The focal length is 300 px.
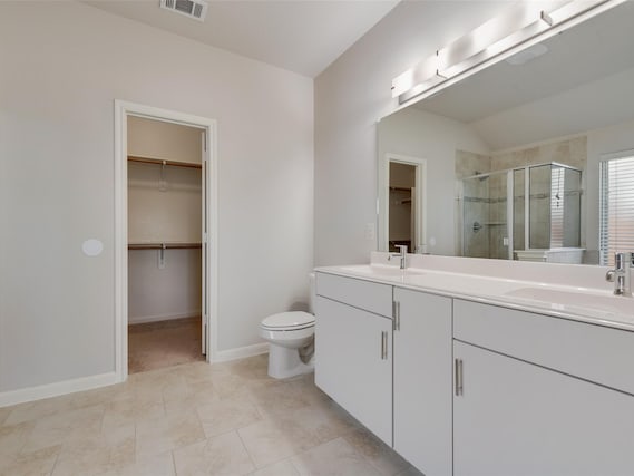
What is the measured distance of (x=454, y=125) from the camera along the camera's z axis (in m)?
1.80

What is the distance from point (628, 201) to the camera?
1190 millimetres

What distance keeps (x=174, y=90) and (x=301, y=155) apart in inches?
48.0

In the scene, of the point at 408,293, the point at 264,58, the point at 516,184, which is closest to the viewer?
the point at 408,293

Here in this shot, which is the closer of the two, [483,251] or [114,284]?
[483,251]

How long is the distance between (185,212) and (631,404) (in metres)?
3.92

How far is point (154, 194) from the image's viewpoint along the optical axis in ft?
11.6

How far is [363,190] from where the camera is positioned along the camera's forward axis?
2.40 meters

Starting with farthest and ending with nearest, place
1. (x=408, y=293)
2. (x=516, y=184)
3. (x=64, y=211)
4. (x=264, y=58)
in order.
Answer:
(x=264, y=58)
(x=64, y=211)
(x=516, y=184)
(x=408, y=293)

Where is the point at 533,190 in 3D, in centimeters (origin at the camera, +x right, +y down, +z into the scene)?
(102, -23, 147)

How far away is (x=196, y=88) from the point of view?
7.96ft

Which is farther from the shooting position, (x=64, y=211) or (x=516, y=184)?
(x=64, y=211)

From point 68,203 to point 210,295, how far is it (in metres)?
1.19

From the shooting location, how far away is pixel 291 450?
1.47 metres

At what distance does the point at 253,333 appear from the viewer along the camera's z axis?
270cm

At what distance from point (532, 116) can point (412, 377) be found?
1.32 m

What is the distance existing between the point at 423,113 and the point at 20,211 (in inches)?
104

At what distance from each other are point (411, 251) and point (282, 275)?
1.30 metres

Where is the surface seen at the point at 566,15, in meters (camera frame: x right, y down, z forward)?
(1.03, -0.92, 1.29)

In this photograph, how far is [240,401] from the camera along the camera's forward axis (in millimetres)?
1905

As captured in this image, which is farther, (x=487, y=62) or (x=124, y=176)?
(x=124, y=176)

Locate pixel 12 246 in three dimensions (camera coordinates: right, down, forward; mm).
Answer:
(-1932, 57, 1794)

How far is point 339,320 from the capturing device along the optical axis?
1.69 m
